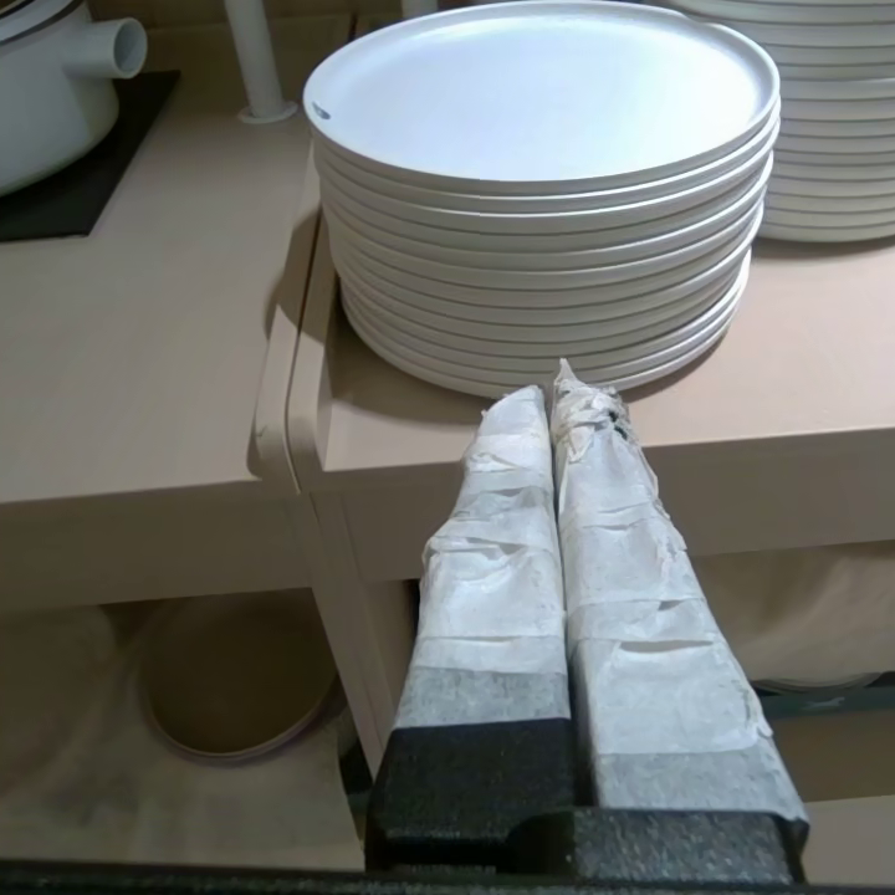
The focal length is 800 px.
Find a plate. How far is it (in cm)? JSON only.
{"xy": [543, 97], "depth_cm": 39.2}
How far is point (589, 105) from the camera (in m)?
0.38
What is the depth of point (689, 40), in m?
0.43
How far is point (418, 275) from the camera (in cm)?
36.5
